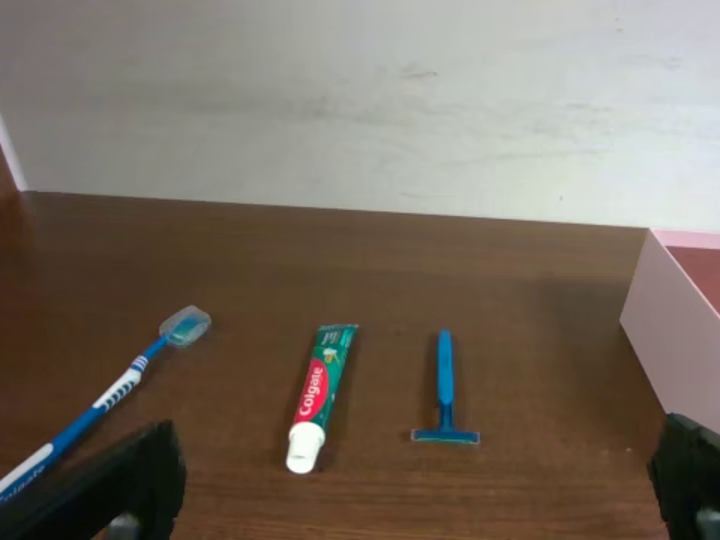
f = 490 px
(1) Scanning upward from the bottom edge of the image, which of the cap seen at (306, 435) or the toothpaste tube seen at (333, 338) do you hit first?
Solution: the cap
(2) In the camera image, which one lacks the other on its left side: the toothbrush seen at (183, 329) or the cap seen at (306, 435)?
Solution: the toothbrush
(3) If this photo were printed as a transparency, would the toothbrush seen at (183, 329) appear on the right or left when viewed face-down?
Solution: right
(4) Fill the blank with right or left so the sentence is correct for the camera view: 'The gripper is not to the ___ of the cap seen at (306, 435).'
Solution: left
